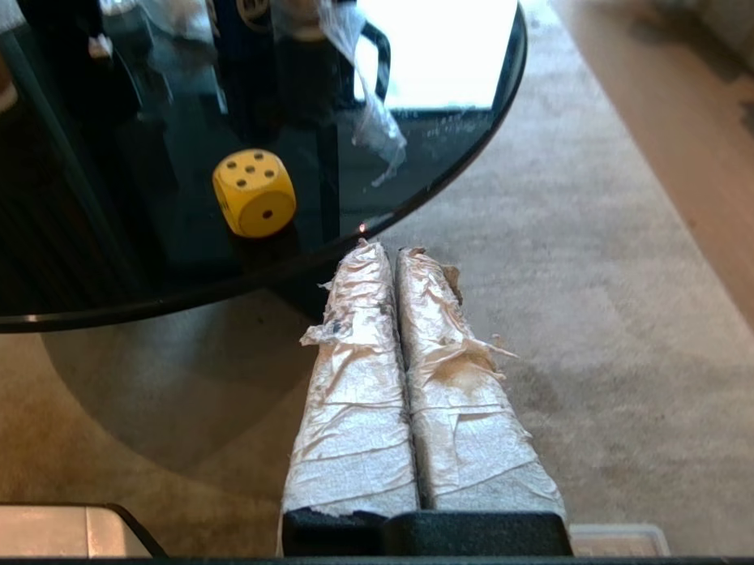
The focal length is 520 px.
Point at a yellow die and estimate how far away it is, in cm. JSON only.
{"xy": [249, 177], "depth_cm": 38.8}
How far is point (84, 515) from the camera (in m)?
0.473
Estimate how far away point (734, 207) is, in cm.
104.6
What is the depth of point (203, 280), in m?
0.391
